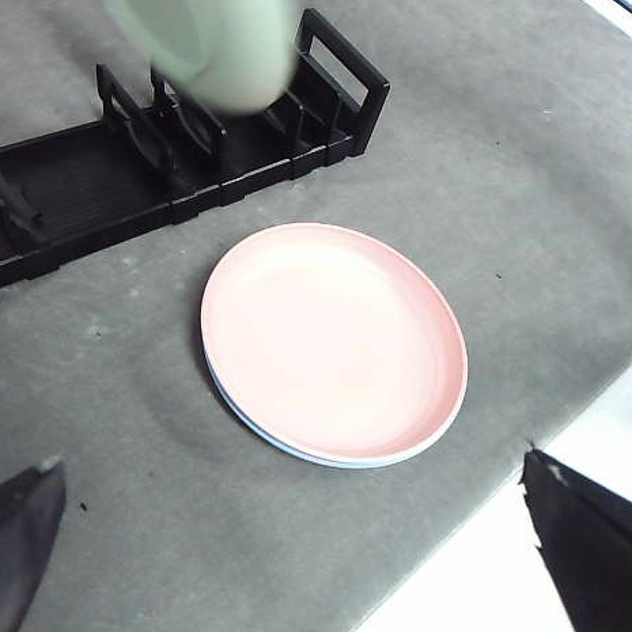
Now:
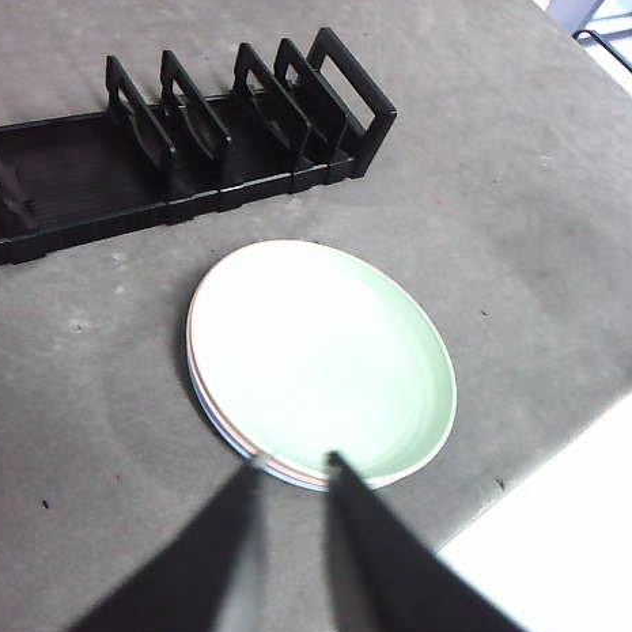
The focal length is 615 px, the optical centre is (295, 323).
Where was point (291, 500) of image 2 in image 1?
[323, 480]
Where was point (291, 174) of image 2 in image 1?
[290, 160]
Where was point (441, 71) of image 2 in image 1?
[432, 37]
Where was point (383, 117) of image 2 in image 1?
[377, 91]
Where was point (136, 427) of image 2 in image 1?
[163, 424]
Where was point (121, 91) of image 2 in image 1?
[114, 98]
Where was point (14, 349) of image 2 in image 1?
[38, 362]
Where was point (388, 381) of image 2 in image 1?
[407, 354]
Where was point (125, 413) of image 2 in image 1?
[151, 412]
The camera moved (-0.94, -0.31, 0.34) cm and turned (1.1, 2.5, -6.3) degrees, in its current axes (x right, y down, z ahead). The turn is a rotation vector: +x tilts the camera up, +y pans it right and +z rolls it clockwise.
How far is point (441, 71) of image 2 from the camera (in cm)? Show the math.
In image 1: (432, 37)
Lens distortion: small
Without the rotation = (432, 37) rotated by (-1.1, -2.5, 6.3) degrees = (432, 69)
Shift in x = 432 - 441 = -9 px, too small to triangulate
Estimated depth ≈ 76.8 cm
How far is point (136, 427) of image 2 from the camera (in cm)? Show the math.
In image 1: (163, 424)
Lens distortion: small
Without the rotation = (163, 424) rotated by (-1.1, -2.5, 6.3) degrees = (123, 420)
Shift in x = 123 - 136 = -13 px
Pixels from centre = 123 - 295 = -172 px
Depth = (focal length · move right - pixels from centre · move ahead) / shift = (615 · (-0.94) - (-172) · 0.34) / (-13) = (-578.1 - (-58.48)) / (-13) = -519.62 / (-13) = 40.0 cm
